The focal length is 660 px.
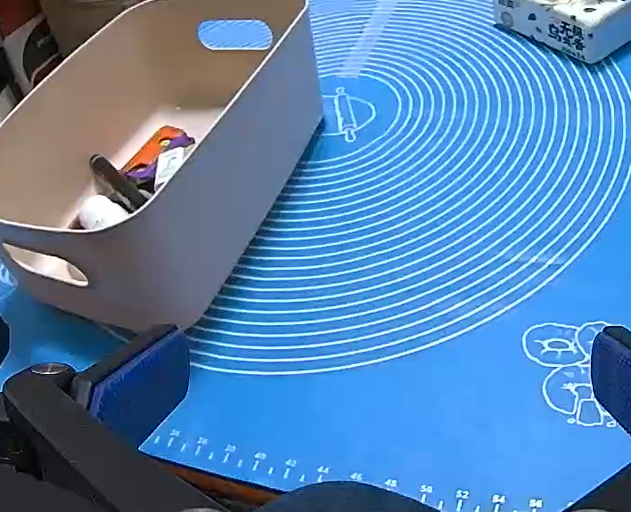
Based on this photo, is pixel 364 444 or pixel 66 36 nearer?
pixel 364 444

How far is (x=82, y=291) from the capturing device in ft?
1.424

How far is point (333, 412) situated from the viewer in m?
0.390

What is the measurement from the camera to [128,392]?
0.113 metres

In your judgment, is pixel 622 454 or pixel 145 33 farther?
pixel 145 33

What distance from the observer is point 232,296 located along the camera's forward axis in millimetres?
471

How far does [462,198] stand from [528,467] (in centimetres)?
22.0

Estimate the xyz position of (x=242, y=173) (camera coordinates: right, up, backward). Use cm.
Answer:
(-5.0, 5.6, -45.5)

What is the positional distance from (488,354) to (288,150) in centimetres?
22.9

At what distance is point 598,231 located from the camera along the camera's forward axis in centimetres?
43.3

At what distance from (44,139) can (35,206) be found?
0.057 m

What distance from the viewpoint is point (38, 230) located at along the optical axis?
1.256 ft

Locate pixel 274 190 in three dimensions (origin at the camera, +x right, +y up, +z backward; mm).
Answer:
(-31, 49, -509)

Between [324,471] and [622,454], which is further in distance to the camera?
[324,471]

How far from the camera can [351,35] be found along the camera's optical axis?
69.6cm

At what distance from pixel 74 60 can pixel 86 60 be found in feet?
0.046

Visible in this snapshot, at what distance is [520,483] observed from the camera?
330mm

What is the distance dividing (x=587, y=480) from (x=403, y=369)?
0.130 metres

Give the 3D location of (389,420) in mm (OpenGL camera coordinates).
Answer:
(41, -96, -377)

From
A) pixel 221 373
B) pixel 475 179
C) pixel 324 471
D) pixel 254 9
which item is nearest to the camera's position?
pixel 324 471

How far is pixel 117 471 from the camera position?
0.233ft

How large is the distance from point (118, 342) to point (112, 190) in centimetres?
17.7

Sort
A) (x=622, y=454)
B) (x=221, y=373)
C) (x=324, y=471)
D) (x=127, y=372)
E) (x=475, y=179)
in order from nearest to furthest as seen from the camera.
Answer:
1. (x=127, y=372)
2. (x=622, y=454)
3. (x=324, y=471)
4. (x=221, y=373)
5. (x=475, y=179)
